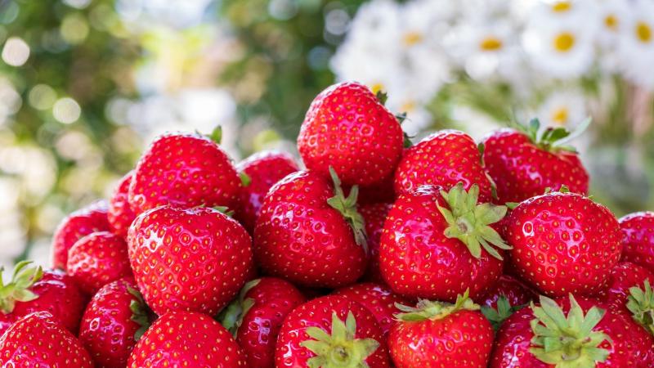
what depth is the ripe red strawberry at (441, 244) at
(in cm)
29.7 cm
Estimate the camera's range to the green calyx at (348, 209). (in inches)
12.8 in
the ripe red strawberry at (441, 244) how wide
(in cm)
3.4 cm
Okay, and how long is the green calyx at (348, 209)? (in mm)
29 mm
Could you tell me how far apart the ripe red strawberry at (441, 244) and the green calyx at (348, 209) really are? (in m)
0.039 m
